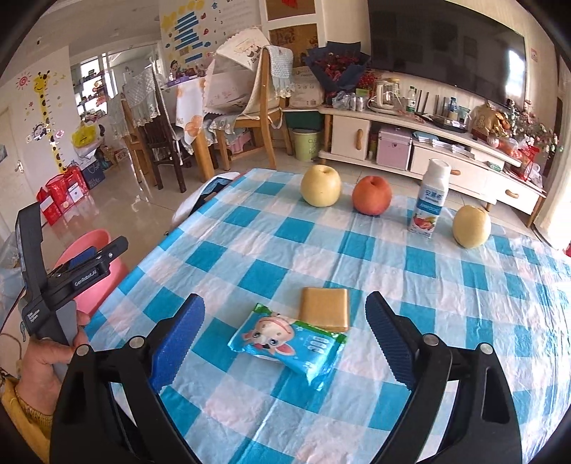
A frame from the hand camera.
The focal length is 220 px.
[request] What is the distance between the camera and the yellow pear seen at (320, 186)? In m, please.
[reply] 0.388 meters
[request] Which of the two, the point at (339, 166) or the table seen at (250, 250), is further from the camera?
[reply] the point at (339, 166)
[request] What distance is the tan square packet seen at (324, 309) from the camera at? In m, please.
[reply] 0.257 meters
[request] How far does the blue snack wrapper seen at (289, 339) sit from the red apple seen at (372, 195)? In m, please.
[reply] 0.278 meters
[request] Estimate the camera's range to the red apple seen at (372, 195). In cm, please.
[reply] 36.5 centimeters
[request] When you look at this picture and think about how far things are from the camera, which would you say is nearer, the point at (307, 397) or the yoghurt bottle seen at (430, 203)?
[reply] the point at (307, 397)
